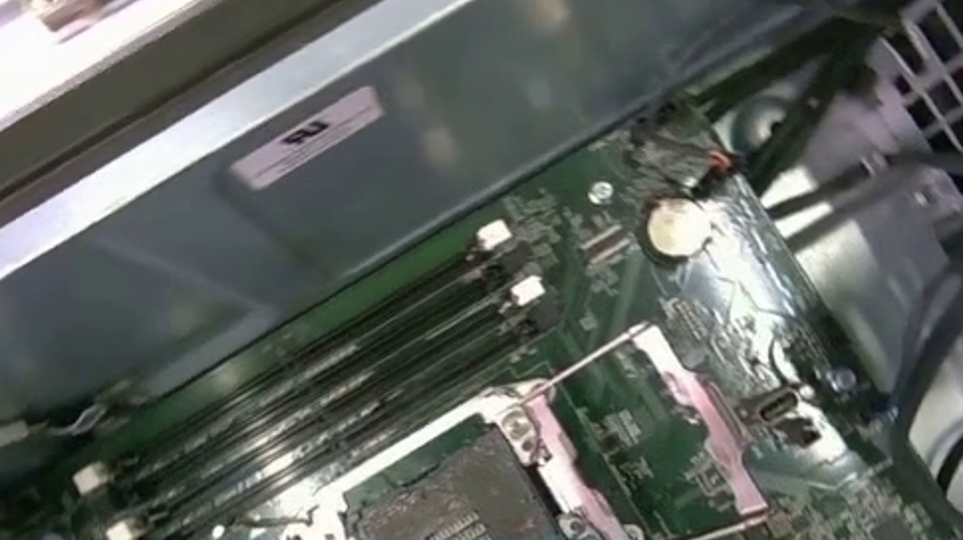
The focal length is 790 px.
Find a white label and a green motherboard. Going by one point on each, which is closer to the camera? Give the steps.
White label: at (326, 130), depth: about 15.5 cm
Green motherboard: at (177, 523), depth: about 25.7 cm
Depths: 15.5 < 25.7
Answer: white label
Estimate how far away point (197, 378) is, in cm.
26.1
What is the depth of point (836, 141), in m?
0.280
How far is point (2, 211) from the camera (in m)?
0.113
